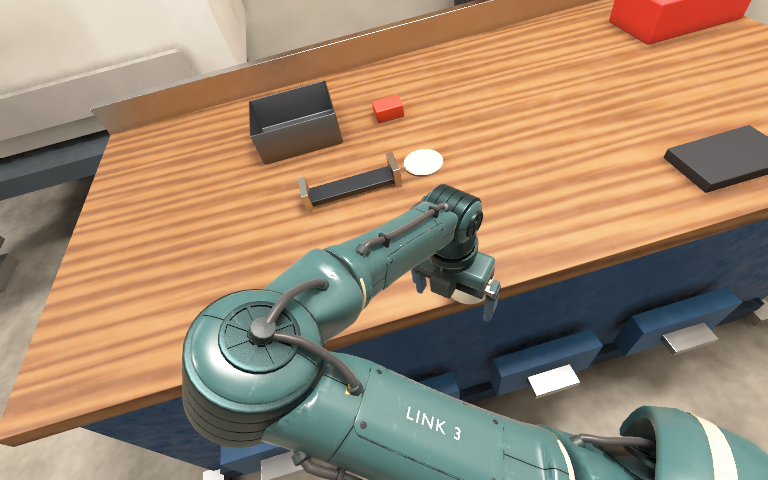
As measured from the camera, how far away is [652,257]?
3.257ft

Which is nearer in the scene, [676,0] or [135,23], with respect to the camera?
[676,0]

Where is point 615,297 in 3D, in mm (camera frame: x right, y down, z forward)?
(679, 169, 1128)

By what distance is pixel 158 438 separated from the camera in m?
1.079

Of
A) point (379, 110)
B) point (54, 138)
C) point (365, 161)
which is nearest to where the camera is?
point (365, 161)

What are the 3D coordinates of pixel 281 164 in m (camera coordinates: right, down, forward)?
(-0.319, -0.235, 1.197)

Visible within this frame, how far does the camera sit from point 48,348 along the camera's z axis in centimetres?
89.3

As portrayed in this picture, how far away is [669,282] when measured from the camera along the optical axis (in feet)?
3.753

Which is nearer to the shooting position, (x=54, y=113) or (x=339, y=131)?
(x=339, y=131)

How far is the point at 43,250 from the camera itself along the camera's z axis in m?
2.420

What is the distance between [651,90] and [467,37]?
0.704 metres

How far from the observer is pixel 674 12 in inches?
48.46

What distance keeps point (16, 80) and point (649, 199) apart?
2508 mm

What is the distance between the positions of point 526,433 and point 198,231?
3.329 feet

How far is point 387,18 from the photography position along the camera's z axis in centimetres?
305.8

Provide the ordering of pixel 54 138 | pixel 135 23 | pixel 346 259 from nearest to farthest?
pixel 346 259, pixel 135 23, pixel 54 138

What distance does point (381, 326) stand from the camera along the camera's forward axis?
808 millimetres

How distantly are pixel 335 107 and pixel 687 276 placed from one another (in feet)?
4.057

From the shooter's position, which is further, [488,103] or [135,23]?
[135,23]

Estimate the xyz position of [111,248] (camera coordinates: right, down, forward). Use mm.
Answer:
(-761, 24, 1075)

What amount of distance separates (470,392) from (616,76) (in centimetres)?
117.0

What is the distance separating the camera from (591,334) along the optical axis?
1172 mm

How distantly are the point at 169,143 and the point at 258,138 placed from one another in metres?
0.468
